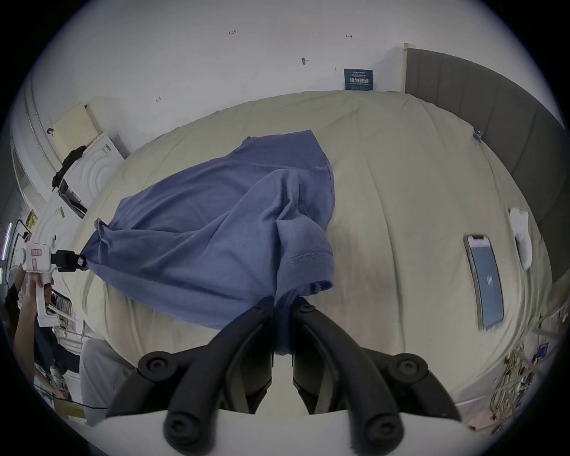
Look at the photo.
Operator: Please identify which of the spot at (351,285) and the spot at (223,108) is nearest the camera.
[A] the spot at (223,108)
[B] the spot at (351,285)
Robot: [B]
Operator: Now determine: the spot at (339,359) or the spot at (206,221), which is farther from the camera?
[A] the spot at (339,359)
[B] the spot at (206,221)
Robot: [B]
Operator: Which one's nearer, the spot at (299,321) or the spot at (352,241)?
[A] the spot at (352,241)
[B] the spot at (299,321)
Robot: [B]
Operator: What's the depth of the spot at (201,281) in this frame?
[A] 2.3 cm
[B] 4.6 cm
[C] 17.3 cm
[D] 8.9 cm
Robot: [C]
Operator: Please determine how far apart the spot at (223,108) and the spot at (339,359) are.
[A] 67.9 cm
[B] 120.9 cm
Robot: [B]
